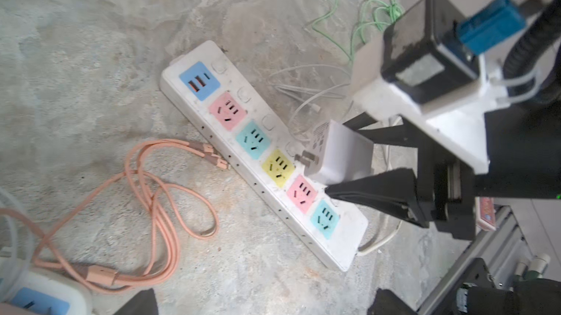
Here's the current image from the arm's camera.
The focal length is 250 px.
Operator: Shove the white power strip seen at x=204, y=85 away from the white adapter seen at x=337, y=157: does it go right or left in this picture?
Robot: left
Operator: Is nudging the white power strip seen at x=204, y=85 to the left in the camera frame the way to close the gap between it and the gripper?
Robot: no
